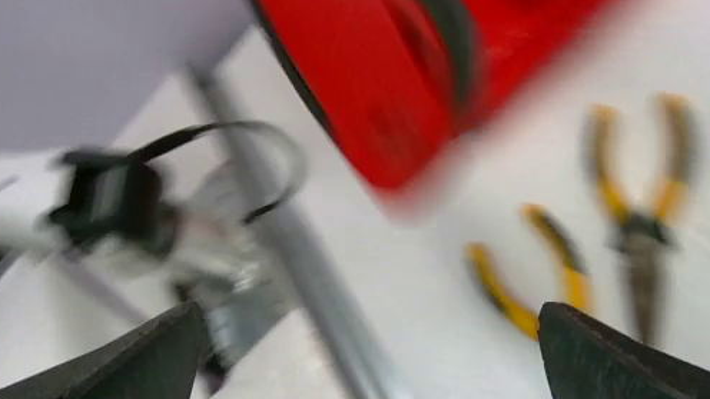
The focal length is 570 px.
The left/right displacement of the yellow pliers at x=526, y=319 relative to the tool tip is 9.6 cm to the right.
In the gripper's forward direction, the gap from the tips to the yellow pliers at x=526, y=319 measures 10.9 cm.
